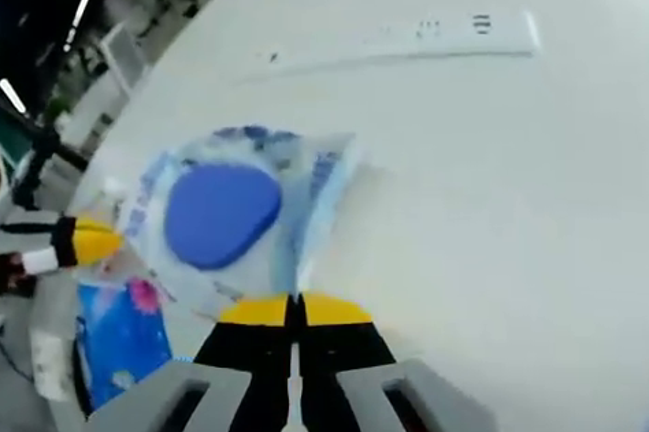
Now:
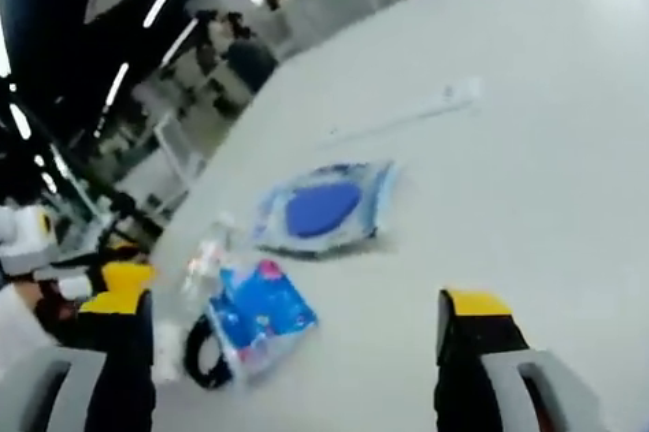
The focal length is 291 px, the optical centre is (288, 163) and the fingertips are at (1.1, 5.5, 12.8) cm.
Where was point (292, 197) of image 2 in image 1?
[183, 172]
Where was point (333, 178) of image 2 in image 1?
[239, 152]
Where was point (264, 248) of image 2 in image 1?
[137, 258]
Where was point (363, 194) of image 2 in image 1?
[285, 203]
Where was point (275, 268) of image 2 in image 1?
[150, 294]
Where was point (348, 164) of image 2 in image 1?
[266, 130]
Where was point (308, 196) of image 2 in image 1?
[200, 178]
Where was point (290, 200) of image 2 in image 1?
[180, 177]
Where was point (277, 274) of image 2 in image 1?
[150, 305]
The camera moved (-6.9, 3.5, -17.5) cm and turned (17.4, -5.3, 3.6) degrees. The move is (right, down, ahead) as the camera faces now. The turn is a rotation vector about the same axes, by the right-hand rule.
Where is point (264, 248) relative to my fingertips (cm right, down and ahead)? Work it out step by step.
Match in image 1: (137, 258)
Lens distortion: large, but it mostly cancels out here
With the camera's turn undone = (137, 258) rotated by (-17.4, 5.3, -3.6) degrees = (158, 373)
Shift in y = 373 − 248 = 125 px
Pixels from centre = 373 − 163 = 210 px
Depth = (focal length × move down − pixels from centre × move ahead) / shift = (291 × 3.5 − 210 × (-17.5)) / 125 = (1018.5 − (-3675)) / 125 = 4693.5 / 125 = 37.5 cm
Right of the camera ≈ -3.1 cm
Down from the camera ≈ 11.3 cm
Offset = (right, down, depth) − fingertips = (-3.1, 11.3, 37.5) − (1.1, 5.5, 12.8) = (-4.2, 5.8, 24.7) cm
Between the fingers? no
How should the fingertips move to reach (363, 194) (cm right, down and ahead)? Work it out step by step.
Match in image 1: (285, 203)
Lens distortion: small
With the camera's turn undone = (285, 203) rotated by (-17.4, 5.3, -3.6) degrees = (319, 300)
Shift in y = 300 − 194 = 106 px
Pixels from centre = 300 − 163 = 137 px
Depth = (focal length × move down − pixels from centre × move ahead) / shift = (291 × 3.5 − 137 × (-17.5)) / 106 = (1018.5 − (-2397.5)) / 106 = 3416 / 106 = 32.2 cm
Right of the camera ≈ 8.6 cm
Down from the camera ≈ 3.6 cm
Offset = (right, down, depth) − fingertips = (8.6, 3.6, 32.2) − (1.1, 5.5, 12.8) = (7.5, -1.9, 19.4) cm
Between the fingers? no
